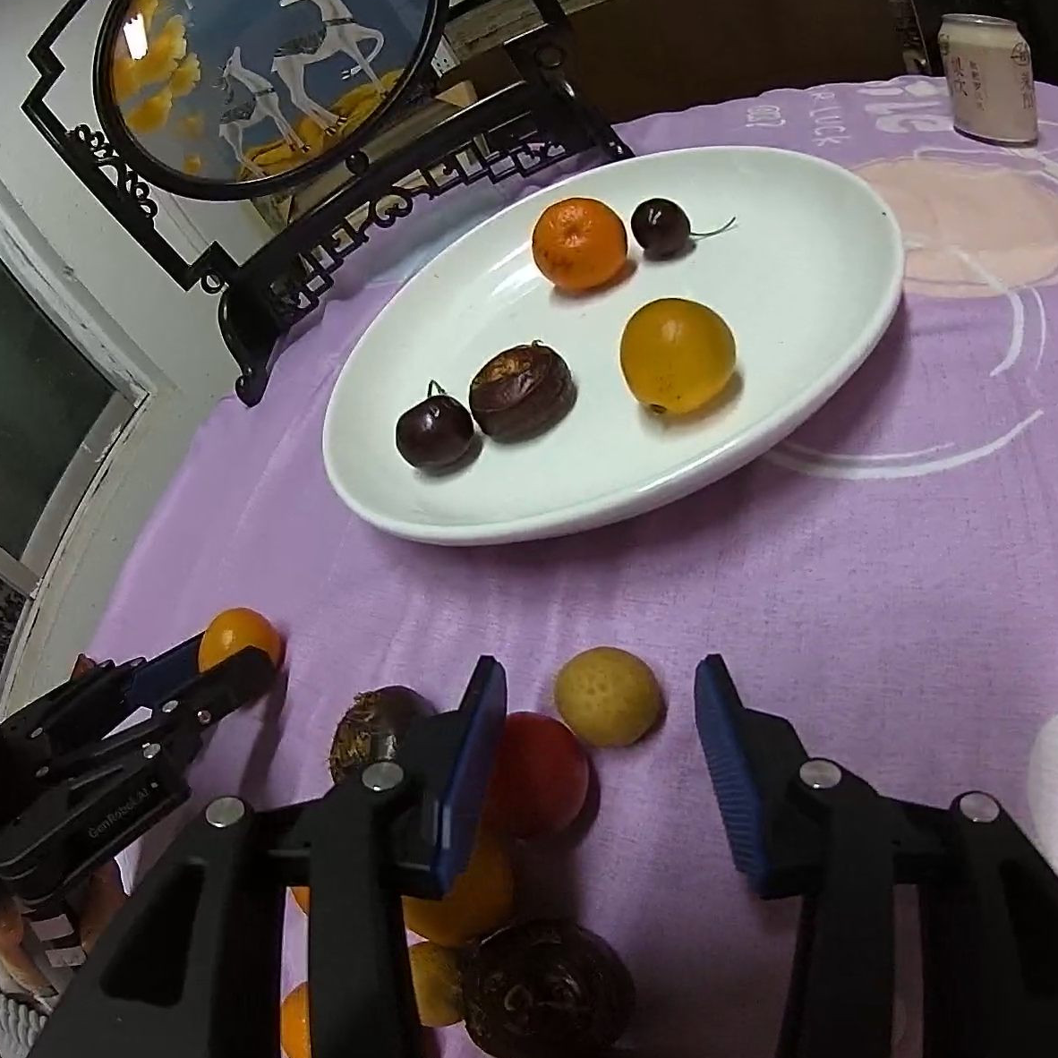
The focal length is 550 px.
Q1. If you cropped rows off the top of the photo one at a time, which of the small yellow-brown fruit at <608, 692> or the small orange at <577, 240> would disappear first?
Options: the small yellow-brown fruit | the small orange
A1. the small orange

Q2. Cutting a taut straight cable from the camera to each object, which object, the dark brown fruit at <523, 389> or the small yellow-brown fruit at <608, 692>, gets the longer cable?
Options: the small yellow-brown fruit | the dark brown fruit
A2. the dark brown fruit

